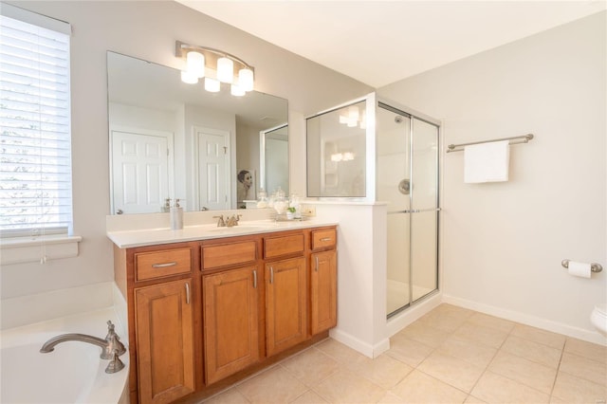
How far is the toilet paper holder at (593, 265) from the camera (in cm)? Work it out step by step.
Edge pixels: (561, 262), (603, 268)
Actual size ≈ 31.4 cm
Size in pixels = √((603 − 561)² + (268 − 262)²) = 42 px
Focal length ≈ 270 px
Distance from the camera = focal length × actual size ÷ size in pixels = 270 × 31.4 ÷ 42 = 201.9 cm
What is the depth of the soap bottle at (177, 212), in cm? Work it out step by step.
Edge pixels: (176, 198), (176, 229)
Actual size ≈ 20.2 cm
Size in pixels = 229 − 198 = 31 px
Distance from the camera = focal length × actual size ÷ size in pixels = 270 × 20.2 ÷ 31 = 175.9 cm
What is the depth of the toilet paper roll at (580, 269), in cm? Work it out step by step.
Edge pixels: (567, 267), (591, 272)
Actual size ≈ 18.2 cm
Size in pixels = √((591 − 567)² + (272 − 267)²) = 25 px
Distance from the camera = focal length × actual size ÷ size in pixels = 270 × 18.2 ÷ 25 = 196.6 cm
